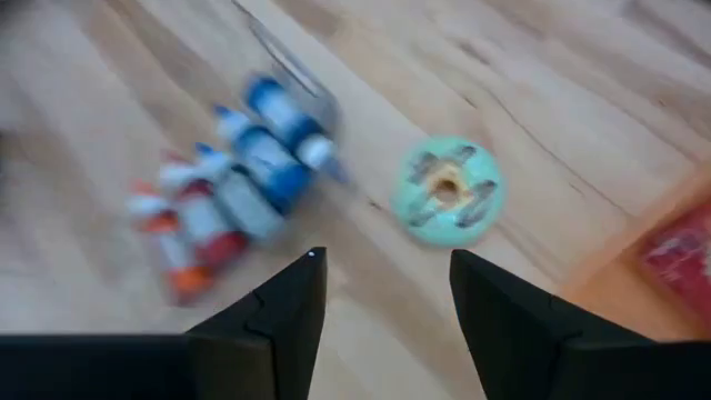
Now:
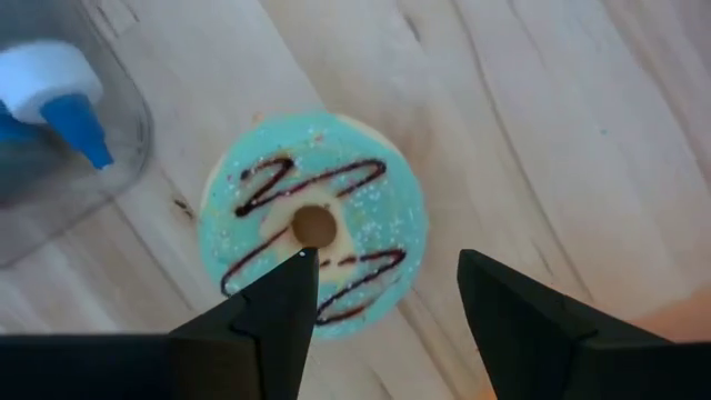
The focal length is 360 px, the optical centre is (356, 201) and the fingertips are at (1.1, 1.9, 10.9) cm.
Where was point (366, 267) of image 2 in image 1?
[479, 194]
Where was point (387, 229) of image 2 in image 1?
[483, 175]
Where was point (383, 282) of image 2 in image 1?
[490, 199]
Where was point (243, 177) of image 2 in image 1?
[415, 166]
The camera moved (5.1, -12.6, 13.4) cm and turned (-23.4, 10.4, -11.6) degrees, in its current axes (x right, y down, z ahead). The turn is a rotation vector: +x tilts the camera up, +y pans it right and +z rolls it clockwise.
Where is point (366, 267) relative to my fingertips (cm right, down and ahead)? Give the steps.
Match in image 1: (479, 194)
Lens distortion: small
Corrected for the turn = (479, 194) rotated by (23.4, -10.4, 11.6) degrees = (430, 62)
Parallax in y = 62 − 267 = -205 px
Pixels from centre = 62 − 201 = -139 px
Depth = (focal length × move down − pixels from centre × move ahead) / parallax = (360 × (-12.6) − (-139) × 13.4) / (-205) = (-4536 − (-1862.6)) / (-205) = -2673.4 / (-205) = 13.0 cm
Right of the camera = (x − centre x) × depth / focal length = (366 − 356) × 13.0 / 360 = 0.4 cm
Down from the camera = (y − centre y) × depth / focal length = (267 − 201) × 13.0 / 360 = 2.4 cm
Offset = (right, down, depth) − fingertips = (0.4, 2.4, 13.0) − (1.1, 1.9, 10.9) = (-0.7, 0.5, 2.1) cm
If I closed now, would that point be between the fingertips? no
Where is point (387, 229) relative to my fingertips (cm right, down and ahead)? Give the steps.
Match in image 1: (483, 175)
Lens distortion: small
Corrected for the turn = (483, 175) rotated by (23.4, -10.4, 11.6) degrees = (440, 42)
Parallax in y = 42 − 229 = -187 px
Pixels from centre = 42 − 201 = -159 px
Depth = (focal length × move down − pixels from centre × move ahead) / parallax = (360 × (-12.6) − (-159) × 13.4) / (-187) = (-4536 − (-2130.6)) / (-187) = -2405.4 / (-187) = 12.9 cm
Right of the camera = (x − centre x) × depth / focal length = (387 − 356) × 12.9 / 360 = 1.1 cm
Down from the camera = (y − centre y) × depth / focal length = (229 − 201) × 12.9 / 360 = 1.0 cm
Offset = (right, down, depth) − fingertips = (1.1, 1.0, 12.9) − (1.1, 1.9, 10.9) = (0.0, -0.9, 2.0) cm
If I closed now, would that point be between the fingertips? no
